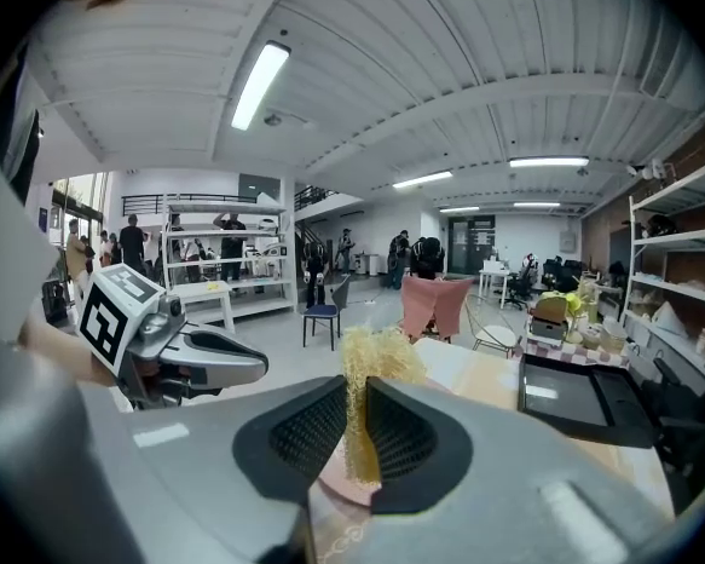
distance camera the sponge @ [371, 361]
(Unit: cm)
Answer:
10.4 cm
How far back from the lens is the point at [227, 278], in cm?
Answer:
278.1 cm
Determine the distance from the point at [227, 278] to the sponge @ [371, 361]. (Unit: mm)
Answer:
3421 mm
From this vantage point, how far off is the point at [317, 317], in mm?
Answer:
1870 mm
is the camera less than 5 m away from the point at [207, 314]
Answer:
yes
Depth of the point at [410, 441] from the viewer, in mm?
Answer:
64 mm
